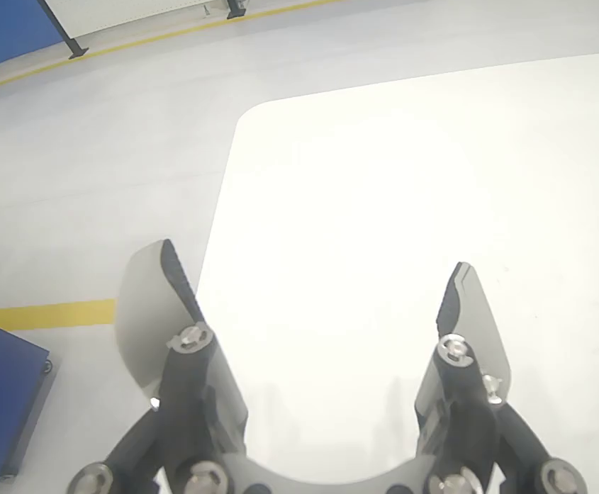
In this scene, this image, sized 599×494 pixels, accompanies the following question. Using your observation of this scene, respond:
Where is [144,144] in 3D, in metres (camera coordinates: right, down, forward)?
(-0.820, -0.541, 1.897)

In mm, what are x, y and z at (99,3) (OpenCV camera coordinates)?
(-1624, -1976, 2865)

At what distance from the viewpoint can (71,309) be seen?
1.304 metres

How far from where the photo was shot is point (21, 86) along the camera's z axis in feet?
9.817

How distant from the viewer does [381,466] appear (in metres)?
0.219

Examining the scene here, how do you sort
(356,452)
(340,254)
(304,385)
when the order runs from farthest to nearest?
1. (340,254)
2. (304,385)
3. (356,452)

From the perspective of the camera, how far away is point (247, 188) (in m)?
0.435

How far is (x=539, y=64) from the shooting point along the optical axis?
46.7cm

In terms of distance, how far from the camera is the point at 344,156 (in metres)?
0.432

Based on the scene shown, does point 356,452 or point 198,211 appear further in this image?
point 198,211

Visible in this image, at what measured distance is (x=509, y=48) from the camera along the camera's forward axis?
1686mm

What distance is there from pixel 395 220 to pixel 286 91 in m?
1.783

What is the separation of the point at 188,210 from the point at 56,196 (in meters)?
0.825

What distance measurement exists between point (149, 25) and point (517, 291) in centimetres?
366.3

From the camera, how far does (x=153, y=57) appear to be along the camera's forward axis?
2668 mm

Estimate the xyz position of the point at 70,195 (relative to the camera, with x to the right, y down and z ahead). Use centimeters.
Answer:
(-113.0, -25.1, 176.1)

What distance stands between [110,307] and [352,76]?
1.608 m

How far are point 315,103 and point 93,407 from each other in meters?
1.088

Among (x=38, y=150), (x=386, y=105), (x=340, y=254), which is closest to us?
(x=340, y=254)

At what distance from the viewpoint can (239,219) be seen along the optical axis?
0.404m

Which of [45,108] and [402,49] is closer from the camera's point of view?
[402,49]

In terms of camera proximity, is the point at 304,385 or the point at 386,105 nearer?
the point at 304,385

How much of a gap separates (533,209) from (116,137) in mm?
2203
